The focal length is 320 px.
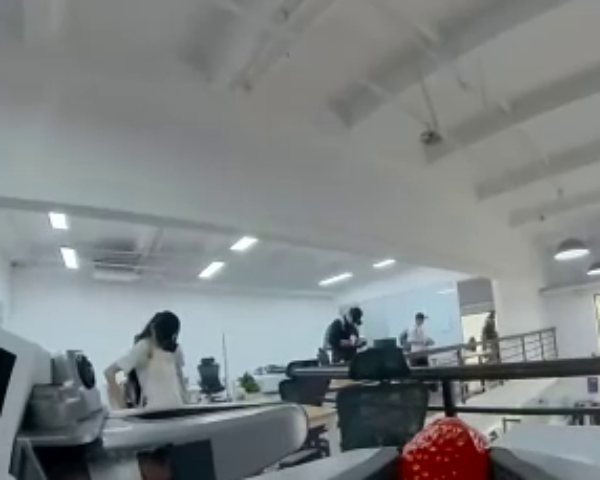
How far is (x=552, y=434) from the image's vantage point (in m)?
0.729

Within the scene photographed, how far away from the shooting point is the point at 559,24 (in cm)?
193.9

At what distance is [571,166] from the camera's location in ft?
11.388

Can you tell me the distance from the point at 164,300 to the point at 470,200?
20.441 ft

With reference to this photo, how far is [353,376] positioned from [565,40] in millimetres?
3428

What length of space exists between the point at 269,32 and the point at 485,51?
190.1 centimetres

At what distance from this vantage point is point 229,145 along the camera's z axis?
290.6cm

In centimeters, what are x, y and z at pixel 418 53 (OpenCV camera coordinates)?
(91.9, -174.0, 261.6)

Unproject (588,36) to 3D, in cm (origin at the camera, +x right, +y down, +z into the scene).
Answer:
(236.9, -210.7, 191.7)

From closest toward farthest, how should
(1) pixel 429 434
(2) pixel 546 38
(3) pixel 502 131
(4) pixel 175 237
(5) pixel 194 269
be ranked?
(1) pixel 429 434 → (2) pixel 546 38 → (3) pixel 502 131 → (4) pixel 175 237 → (5) pixel 194 269

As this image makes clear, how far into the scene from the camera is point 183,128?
2.722 meters

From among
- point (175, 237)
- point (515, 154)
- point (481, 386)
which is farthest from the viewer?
point (175, 237)

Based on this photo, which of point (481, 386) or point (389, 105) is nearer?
point (389, 105)

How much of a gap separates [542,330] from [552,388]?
1.338m

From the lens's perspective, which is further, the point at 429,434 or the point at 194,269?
the point at 194,269

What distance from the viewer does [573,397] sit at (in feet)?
13.494

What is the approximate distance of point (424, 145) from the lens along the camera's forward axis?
13.432 feet

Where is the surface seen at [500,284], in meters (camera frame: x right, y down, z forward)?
(3.700, 0.780, 5.106)

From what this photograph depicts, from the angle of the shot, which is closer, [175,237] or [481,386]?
[481,386]

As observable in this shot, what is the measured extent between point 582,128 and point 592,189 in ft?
5.886

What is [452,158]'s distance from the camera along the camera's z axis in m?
4.138

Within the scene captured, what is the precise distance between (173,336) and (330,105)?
2665 millimetres

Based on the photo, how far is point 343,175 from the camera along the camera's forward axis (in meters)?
3.501
